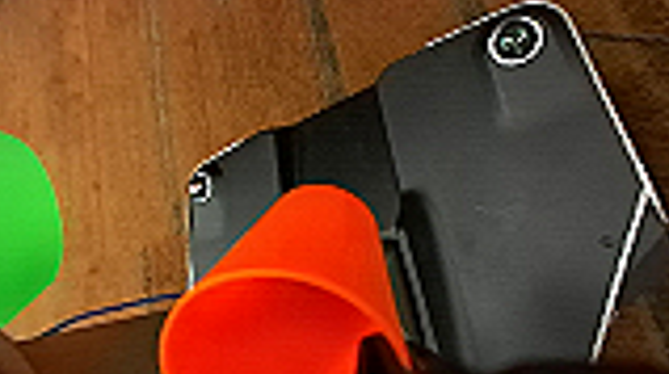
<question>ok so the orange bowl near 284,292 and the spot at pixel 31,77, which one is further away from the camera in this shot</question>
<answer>spot at pixel 31,77</answer>
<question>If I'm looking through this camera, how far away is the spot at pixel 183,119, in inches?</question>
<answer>46.5</answer>
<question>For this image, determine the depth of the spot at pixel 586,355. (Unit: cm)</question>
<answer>34.0</answer>
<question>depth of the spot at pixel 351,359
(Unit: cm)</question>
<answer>15.6</answer>
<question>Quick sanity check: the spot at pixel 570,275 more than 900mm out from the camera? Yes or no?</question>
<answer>no</answer>
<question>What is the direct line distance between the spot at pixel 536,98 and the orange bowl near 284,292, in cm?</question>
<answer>36.5</answer>
